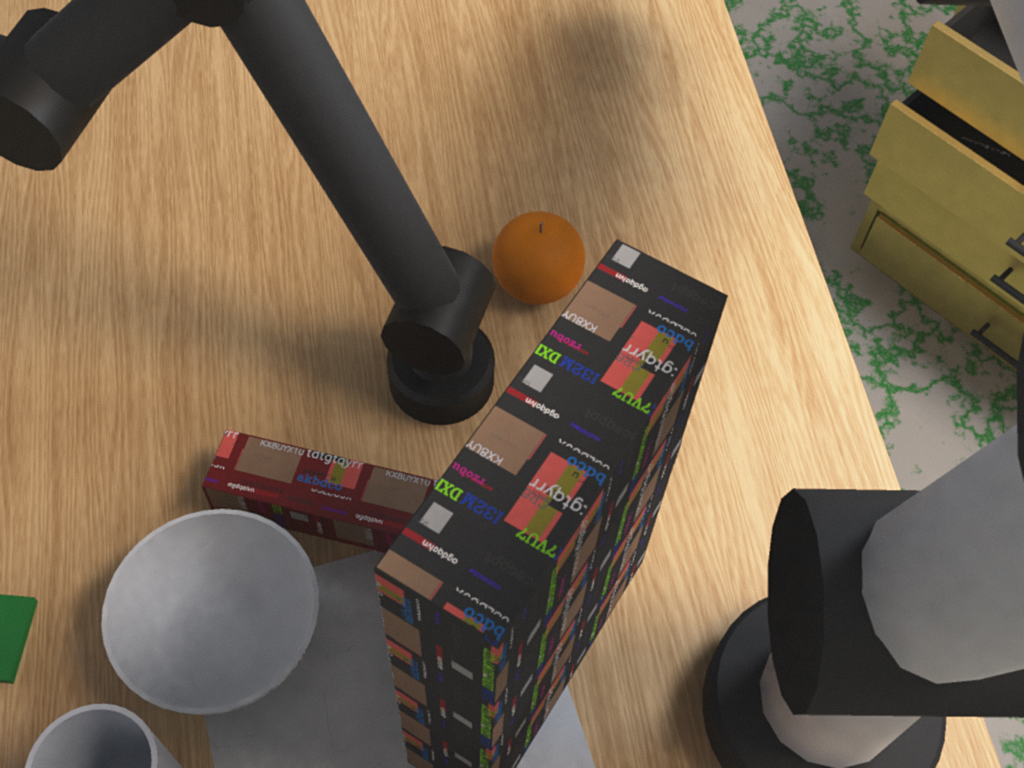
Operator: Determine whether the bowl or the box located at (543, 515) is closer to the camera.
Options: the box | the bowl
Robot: the box
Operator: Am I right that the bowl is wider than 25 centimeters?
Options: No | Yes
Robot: No
